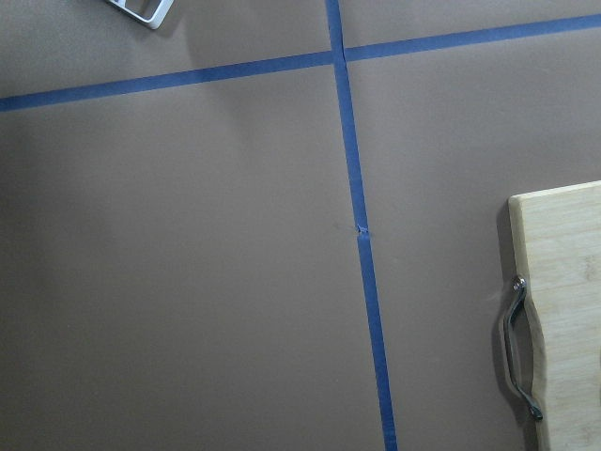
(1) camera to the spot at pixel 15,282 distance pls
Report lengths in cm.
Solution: Somewhere near 33.3 cm.
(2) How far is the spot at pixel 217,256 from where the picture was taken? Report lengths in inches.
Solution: It's about 13.3 in away.
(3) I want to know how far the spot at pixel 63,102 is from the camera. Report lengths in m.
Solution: 0.325 m, roughly.
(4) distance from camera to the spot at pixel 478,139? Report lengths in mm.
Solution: 337 mm, roughly.
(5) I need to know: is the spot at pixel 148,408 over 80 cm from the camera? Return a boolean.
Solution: false
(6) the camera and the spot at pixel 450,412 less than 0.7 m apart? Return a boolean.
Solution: true
